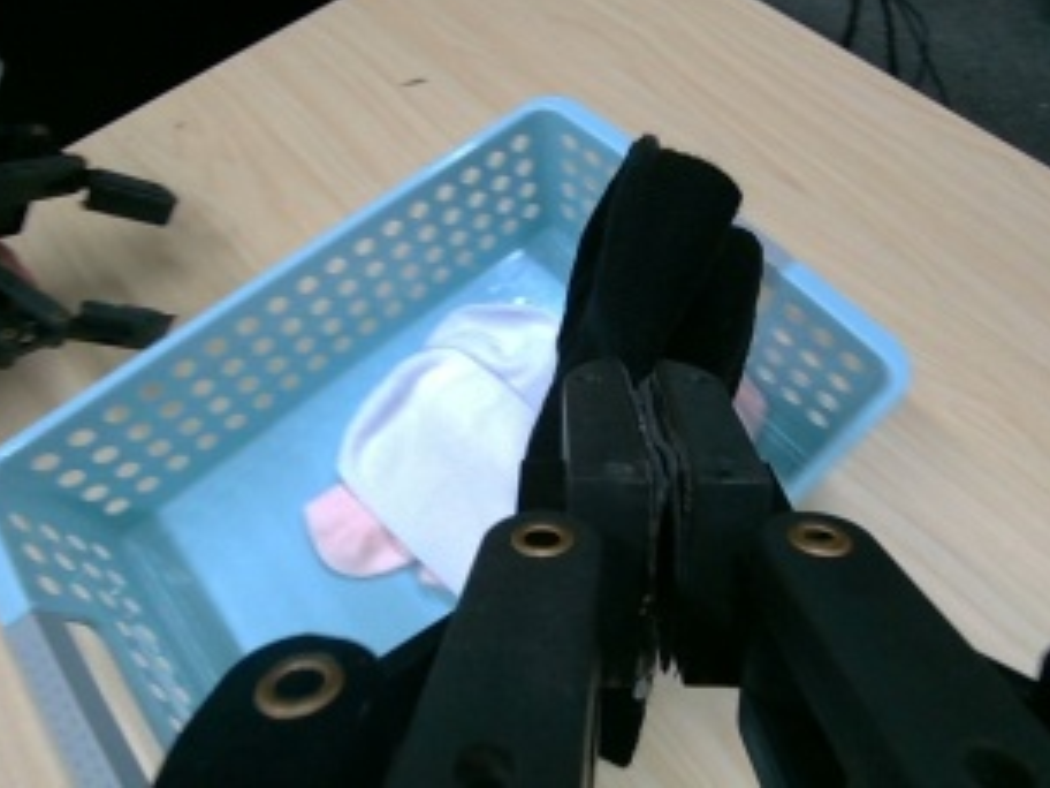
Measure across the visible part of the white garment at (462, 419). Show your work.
Physical size ~ 12.3 cm
Opposite edges: (391, 526), (535, 310)
Apparent size = sqrt((535 - 391)**2 + (526 - 310)**2) = 260 px
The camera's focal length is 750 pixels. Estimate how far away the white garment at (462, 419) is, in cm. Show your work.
Depth = focal length * physical size / apparent size = 750 * 12.3 / 260 = 35.5 cm
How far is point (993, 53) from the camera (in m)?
1.38
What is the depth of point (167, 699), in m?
0.27
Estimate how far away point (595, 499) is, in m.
0.08
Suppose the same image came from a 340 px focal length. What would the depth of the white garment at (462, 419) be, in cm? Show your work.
Depth = focal length * physical size / apparent size = 340 * 12.3 / 260 = 16.1 cm
